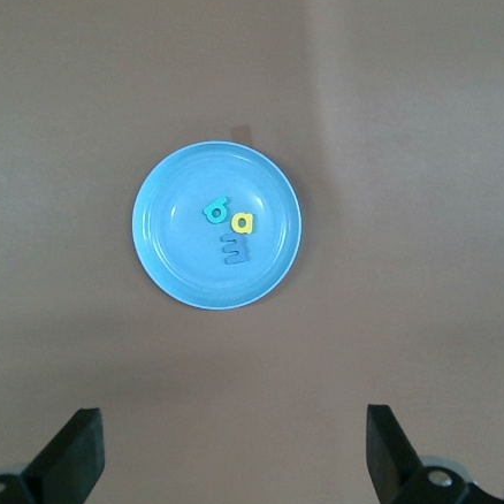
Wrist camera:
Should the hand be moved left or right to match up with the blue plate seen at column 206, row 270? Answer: left
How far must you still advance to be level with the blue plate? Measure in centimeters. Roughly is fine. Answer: 38
